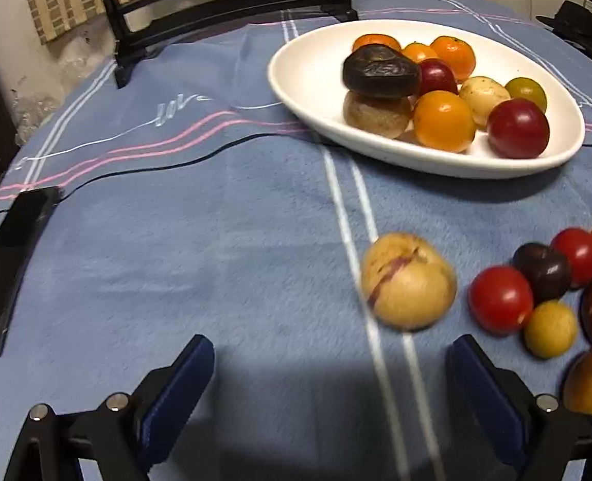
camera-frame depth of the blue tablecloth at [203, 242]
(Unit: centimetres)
~16.5 cm.
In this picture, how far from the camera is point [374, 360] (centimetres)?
~11.7 cm.
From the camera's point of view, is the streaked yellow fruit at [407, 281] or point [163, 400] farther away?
The streaked yellow fruit at [407, 281].
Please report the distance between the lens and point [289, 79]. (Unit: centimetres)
~21.9 cm.
